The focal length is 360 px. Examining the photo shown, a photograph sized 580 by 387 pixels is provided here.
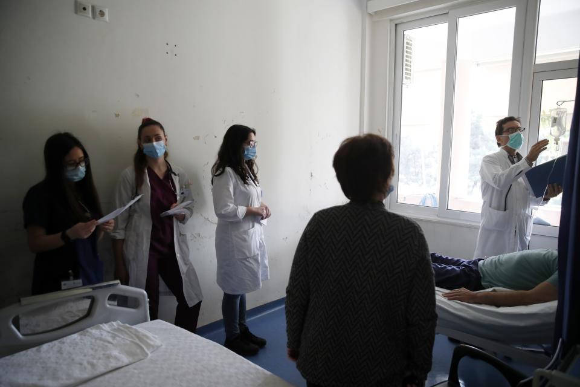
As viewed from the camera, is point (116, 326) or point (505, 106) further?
point (505, 106)

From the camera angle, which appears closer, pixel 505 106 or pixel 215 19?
pixel 215 19

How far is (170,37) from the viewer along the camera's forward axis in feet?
7.50

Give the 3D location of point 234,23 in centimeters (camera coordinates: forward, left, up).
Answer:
(262, 40, 122)

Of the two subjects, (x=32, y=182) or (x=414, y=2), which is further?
(x=414, y=2)

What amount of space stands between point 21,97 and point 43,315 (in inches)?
41.2

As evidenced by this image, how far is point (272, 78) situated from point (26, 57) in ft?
5.41

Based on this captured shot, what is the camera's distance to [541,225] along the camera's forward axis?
2996 millimetres

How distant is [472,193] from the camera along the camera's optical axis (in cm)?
347

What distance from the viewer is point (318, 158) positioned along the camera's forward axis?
341 cm

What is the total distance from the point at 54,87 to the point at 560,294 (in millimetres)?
2473

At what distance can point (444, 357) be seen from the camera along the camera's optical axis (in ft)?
7.75

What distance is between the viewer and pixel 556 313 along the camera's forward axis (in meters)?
1.50

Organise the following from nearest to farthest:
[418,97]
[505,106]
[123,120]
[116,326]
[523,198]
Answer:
1. [116,326]
2. [123,120]
3. [523,198]
4. [505,106]
5. [418,97]

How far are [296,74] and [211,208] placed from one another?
139cm

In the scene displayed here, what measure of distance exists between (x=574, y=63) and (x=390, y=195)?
1874mm

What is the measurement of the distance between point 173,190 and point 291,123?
1.32 metres

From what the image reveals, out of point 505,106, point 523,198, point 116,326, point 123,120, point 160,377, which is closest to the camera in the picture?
point 160,377

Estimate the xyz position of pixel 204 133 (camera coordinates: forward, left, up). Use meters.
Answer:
(2.52, 0.59, 0.41)

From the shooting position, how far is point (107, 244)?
2.09m

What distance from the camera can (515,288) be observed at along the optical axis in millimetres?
1993

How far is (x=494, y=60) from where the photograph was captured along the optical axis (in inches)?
127

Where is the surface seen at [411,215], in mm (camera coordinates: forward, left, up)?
(3732, -1249, -226)
